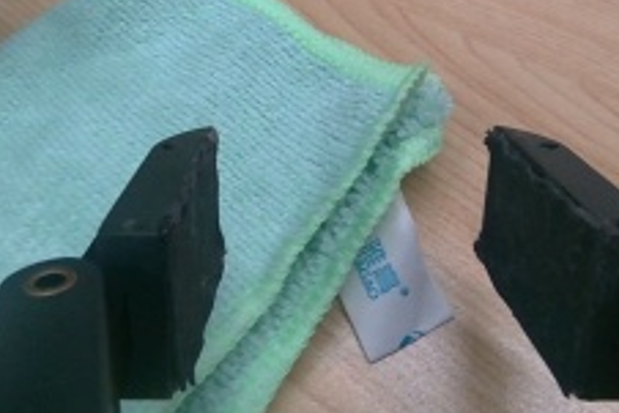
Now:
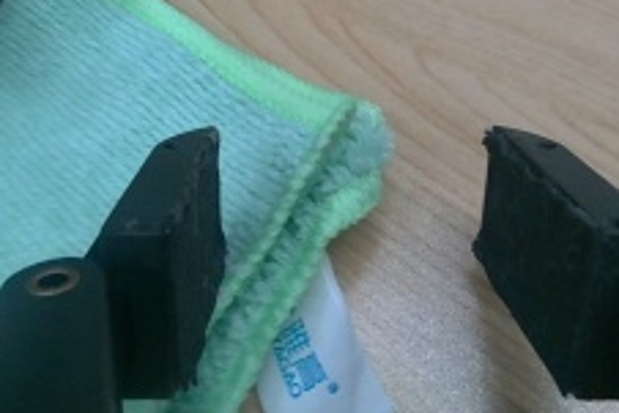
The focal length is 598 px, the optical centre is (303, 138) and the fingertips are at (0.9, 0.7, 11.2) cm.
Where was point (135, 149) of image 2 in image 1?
[235, 102]
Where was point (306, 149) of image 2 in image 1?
[384, 104]
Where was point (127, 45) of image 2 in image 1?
[222, 18]
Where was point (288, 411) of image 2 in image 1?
[367, 310]
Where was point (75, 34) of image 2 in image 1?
[175, 7]
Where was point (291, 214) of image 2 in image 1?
[372, 154]
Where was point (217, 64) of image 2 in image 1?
[301, 36]
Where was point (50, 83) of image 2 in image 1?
[154, 48]
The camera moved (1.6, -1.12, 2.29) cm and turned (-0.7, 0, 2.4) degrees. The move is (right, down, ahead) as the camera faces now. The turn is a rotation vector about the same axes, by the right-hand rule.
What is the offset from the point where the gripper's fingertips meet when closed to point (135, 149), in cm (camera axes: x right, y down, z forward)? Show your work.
Match in image 1: (235, 102)
Lens distortion: small
Corrected for the turn = (235, 102) rotated by (0.7, 0, -2.4) degrees = (233, 98)
Shift in x = 233 - 135 = 98 px
Pixels from centre = 233 - 303 = -70 px
Depth = (focal length * move right - pixels from centre * move ahead) / shift = (598 * 1.6 - (-70) * 2.29) / 98 = (956.8 - (-160.3)) / 98 = 1117.1 / 98 = 11.4 cm
Right of the camera = (x - centre x) * depth / focal length = (135 - 303) * 11.4 / 598 = -3.2 cm
Down from the camera = (y - centre y) * depth / focal length = (149 - 138) * 11.4 / 598 = 0.2 cm
Offset = (right, down, depth) - fingertips = (-3.2, 0.2, 11.4) - (0.9, 0.7, 11.2) = (-4.1, -0.5, 0.2) cm
Between the fingers? maybe
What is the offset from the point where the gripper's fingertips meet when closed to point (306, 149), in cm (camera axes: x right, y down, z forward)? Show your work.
Match in image 1: (384, 104)
Lens distortion: small
Corrected for the turn = (384, 104) rotated by (0.7, 0, -2.4) degrees = (382, 93)
Shift in x = 382 - 306 = 76 px
Pixels from centre = 382 - 303 = 79 px
Depth = (focal length * move right - pixels from centre * move ahead) / shift = (598 * 1.6 - 79 * 2.29) / 76 = (956.8 - 180.91) / 76 = 775.89 / 76 = 10.2 cm
Right of the camera = (x - centre x) * depth / focal length = (306 - 303) * 10.2 / 598 = 0.1 cm
Down from the camera = (y - centre y) * depth / focal length = (149 - 138) * 10.2 / 598 = 0.2 cm
Offset = (right, down, depth) - fingertips = (0.1, 0.2, 10.2) - (0.9, 0.7, 11.2) = (-0.8, -0.5, -1.0) cm
Between the fingers? yes
